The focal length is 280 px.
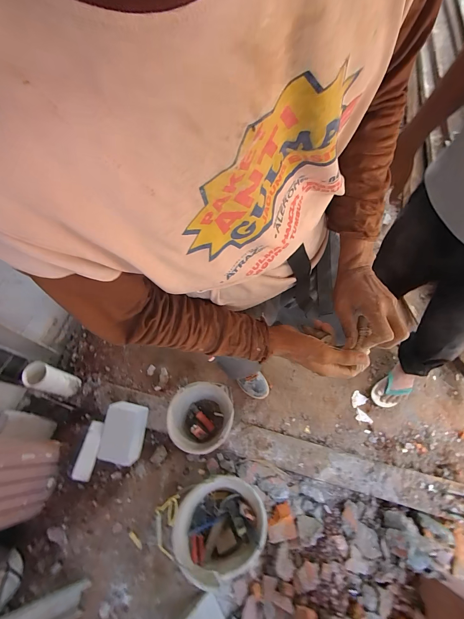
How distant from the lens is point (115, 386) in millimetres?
1274

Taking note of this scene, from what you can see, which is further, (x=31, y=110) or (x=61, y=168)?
(x=61, y=168)

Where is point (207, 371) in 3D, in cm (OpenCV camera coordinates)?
(-11.4, 28.9, 131.5)

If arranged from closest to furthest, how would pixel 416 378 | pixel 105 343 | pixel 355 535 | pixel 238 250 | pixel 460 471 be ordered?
pixel 238 250 → pixel 355 535 → pixel 460 471 → pixel 416 378 → pixel 105 343

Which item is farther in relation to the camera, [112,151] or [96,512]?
[96,512]

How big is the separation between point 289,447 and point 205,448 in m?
0.353

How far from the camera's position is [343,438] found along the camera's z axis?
116.3 centimetres

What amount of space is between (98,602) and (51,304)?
1.143m

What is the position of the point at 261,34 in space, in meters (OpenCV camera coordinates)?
(0.016, -0.147, 0.151)

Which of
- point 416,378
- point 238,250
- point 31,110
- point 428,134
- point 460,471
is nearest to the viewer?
point 31,110

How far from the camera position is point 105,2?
0.393ft

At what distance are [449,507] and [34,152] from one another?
57.18 inches

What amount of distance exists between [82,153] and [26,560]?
1.425 meters

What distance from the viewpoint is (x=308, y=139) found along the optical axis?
23.9 centimetres

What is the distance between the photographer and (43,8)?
118 millimetres

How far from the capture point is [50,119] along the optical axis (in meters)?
0.143

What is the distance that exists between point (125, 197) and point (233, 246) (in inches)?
5.16

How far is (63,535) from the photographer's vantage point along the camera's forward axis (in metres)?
1.002

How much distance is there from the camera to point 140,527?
104.3cm

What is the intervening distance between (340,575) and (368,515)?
0.704ft

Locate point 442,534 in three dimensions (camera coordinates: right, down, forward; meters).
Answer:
(0.732, 0.783, 0.980)

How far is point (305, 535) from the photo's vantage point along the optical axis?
992 mm

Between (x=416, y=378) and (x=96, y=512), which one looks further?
(x=416, y=378)
